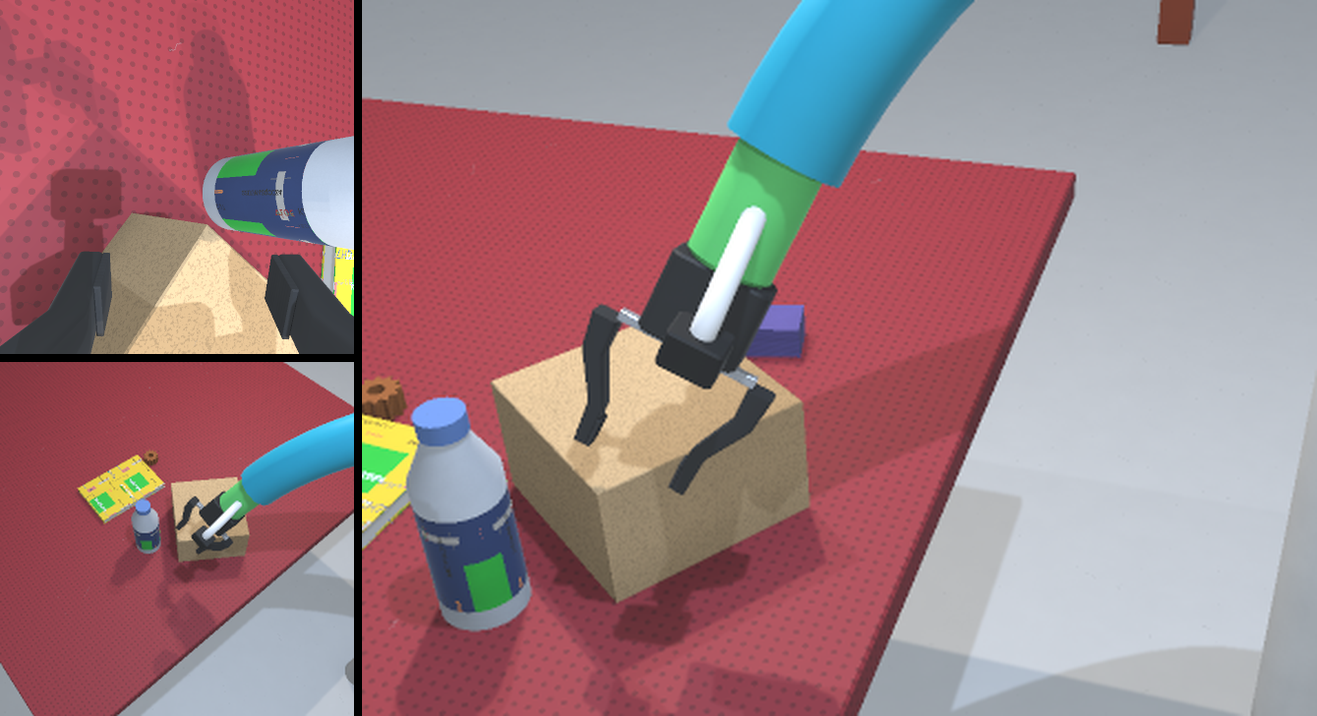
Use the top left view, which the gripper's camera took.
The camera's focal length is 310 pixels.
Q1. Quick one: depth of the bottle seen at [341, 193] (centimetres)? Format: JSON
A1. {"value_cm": 13.8}

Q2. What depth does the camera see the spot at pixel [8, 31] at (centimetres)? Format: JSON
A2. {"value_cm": 17.0}

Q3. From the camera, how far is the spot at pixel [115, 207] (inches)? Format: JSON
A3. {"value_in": 7.7}

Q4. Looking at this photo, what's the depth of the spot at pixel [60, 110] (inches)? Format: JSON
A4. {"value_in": 7.2}

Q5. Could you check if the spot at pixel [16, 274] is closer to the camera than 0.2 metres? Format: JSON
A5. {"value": true}

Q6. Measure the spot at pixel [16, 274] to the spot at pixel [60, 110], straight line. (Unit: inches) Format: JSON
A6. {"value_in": 3.8}

